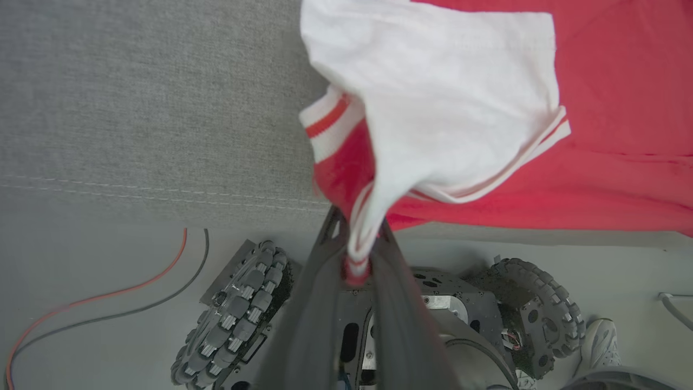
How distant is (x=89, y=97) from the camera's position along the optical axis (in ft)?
0.391

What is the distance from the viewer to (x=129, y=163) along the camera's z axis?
0.423 feet

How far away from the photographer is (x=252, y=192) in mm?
148

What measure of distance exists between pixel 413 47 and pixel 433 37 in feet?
0.041

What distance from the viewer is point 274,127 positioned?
14.3cm

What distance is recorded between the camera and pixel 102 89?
0.120 metres

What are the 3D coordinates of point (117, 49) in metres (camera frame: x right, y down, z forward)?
(-0.107, -0.063, 0.118)

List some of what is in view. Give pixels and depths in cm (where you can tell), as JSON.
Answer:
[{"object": "pale shoe", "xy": [601, 347]}, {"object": "garment", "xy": [459, 97], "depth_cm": 12.9}]

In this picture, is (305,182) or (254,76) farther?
(305,182)

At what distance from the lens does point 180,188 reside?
13.7 centimetres

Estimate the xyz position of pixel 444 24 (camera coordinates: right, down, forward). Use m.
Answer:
(0.047, -0.078, 0.126)

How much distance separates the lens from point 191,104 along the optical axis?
0.130 meters

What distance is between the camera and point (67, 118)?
4.68 inches

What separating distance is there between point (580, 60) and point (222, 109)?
0.210 meters

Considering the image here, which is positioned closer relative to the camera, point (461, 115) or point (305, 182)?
point (461, 115)

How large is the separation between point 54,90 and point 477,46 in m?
0.203

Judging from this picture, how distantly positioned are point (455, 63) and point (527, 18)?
0.049 metres
